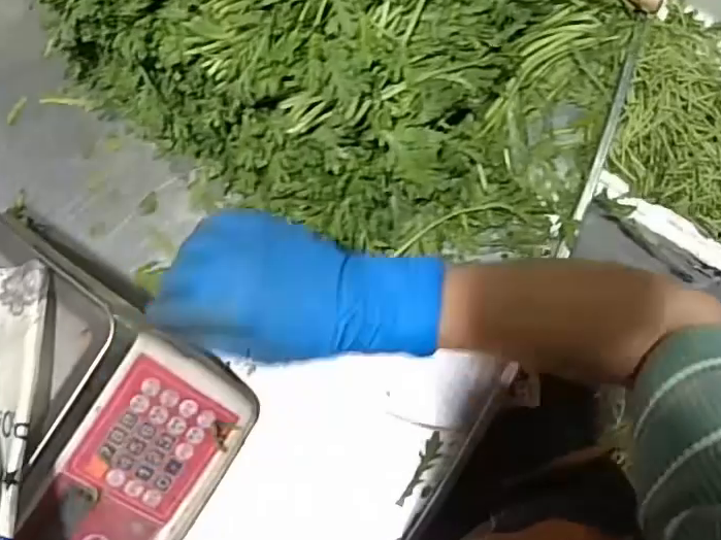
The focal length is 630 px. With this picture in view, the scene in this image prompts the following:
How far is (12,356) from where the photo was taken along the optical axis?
43.9 cm

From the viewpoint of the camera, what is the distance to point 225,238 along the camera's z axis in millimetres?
329

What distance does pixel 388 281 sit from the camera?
1.100 feet

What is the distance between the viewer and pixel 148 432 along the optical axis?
48.1 cm

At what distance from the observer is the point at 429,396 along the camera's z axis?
63.0cm

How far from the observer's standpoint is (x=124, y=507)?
0.470 meters

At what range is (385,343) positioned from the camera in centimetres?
33.1

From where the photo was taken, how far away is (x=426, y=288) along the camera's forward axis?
334 mm

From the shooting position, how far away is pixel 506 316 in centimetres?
32.0
